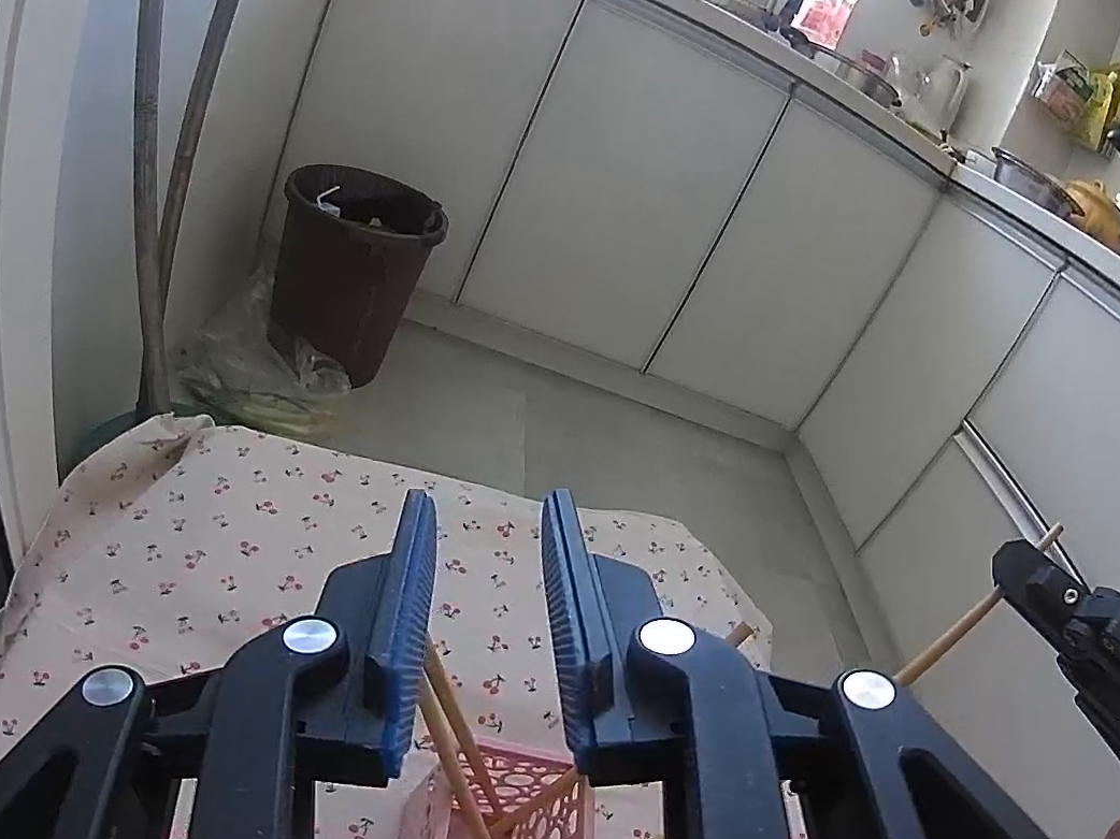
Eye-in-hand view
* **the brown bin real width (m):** 0.21
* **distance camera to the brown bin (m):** 0.93
